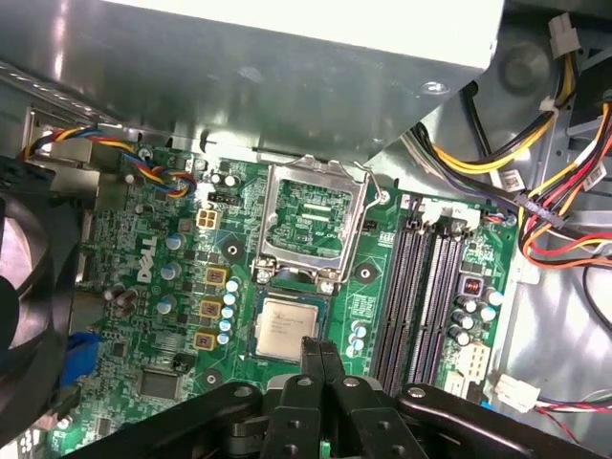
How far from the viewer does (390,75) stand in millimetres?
78

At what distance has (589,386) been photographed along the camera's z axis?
0.235m

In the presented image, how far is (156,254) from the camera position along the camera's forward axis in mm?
212

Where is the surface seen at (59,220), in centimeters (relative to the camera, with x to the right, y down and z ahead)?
(-9.6, -0.6, 14.7)

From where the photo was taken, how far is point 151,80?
114 mm

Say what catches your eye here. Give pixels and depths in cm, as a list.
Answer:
- grey power supply (288,67): 8.4 cm
- cpu (288,328): 20.8 cm
- green motherboard (183,288): 21.2 cm
- black fan (29,306): 15.6 cm

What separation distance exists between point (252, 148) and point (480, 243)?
14.0 cm

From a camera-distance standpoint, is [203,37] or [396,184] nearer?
[203,37]

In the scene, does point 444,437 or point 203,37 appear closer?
point 203,37

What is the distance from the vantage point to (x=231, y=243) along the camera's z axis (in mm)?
211

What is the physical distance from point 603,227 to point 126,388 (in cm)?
25.9

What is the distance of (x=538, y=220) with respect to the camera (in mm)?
180

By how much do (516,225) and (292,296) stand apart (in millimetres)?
132

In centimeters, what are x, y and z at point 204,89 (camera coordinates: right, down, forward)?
(-3.0, -4.4, 11.3)

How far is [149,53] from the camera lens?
3.55 inches

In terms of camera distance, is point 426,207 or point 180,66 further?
point 426,207

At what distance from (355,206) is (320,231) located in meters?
0.032

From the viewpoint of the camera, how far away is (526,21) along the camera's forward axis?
0.695 feet
